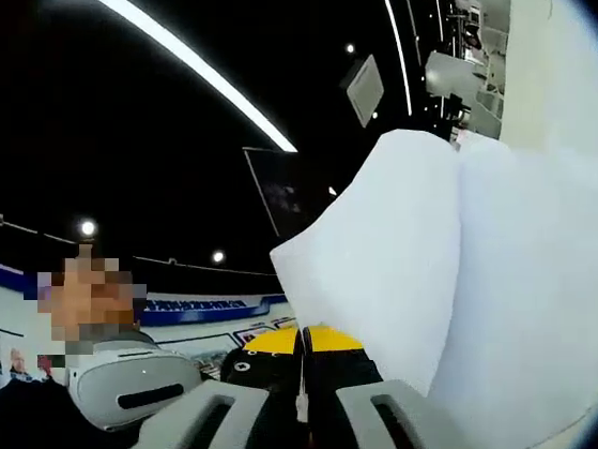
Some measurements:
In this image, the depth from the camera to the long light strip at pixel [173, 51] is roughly 42 in.
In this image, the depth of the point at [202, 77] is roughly 54 in.
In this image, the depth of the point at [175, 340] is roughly 59 in.
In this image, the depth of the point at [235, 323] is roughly 91 in.
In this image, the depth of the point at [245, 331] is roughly 89 in.
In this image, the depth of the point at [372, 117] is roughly 144 in.
